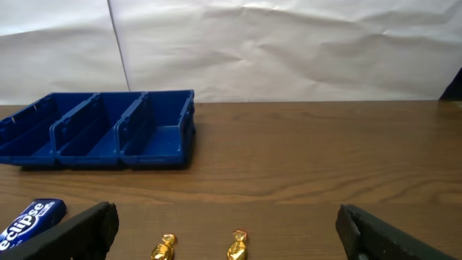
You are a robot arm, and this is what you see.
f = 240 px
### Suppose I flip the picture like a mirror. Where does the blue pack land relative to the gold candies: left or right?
right

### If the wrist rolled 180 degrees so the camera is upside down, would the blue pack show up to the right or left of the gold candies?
right

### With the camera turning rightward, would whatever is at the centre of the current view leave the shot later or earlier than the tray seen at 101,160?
later

